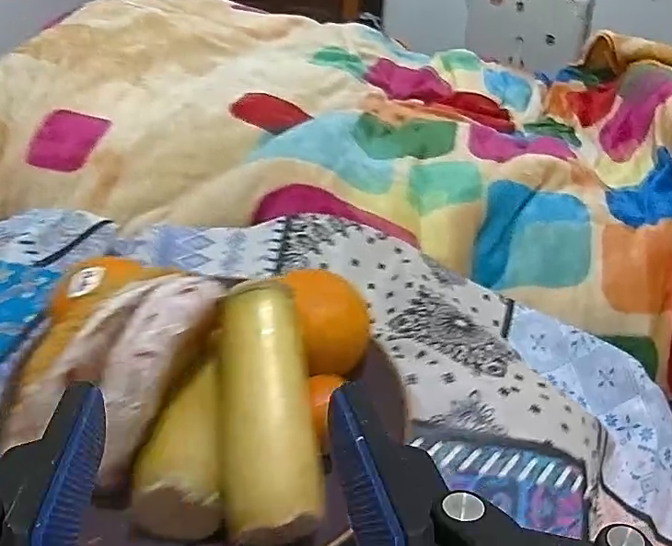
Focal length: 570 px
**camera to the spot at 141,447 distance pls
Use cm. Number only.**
21.0

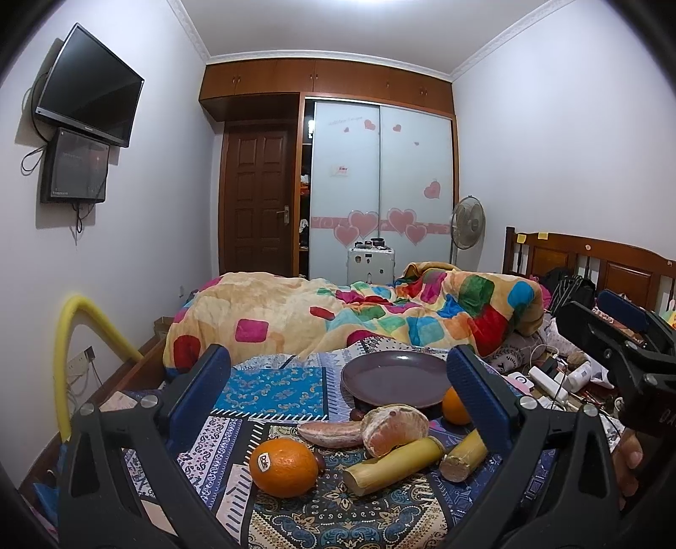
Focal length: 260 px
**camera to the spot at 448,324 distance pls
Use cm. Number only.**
74.2

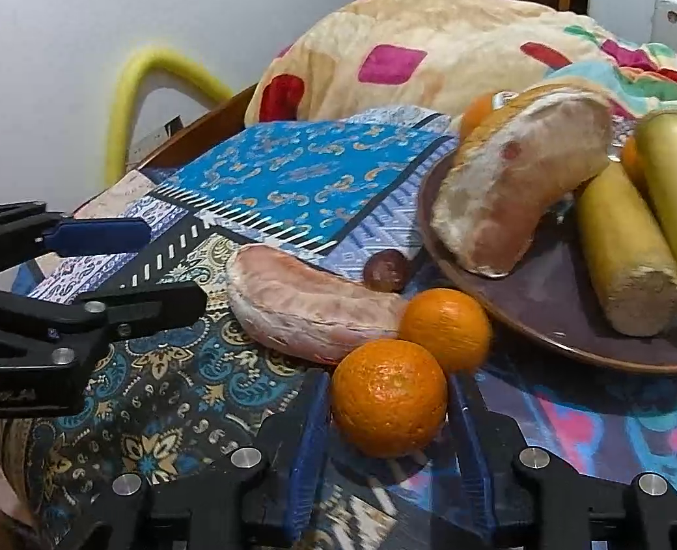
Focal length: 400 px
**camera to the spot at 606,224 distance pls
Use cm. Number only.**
13.8

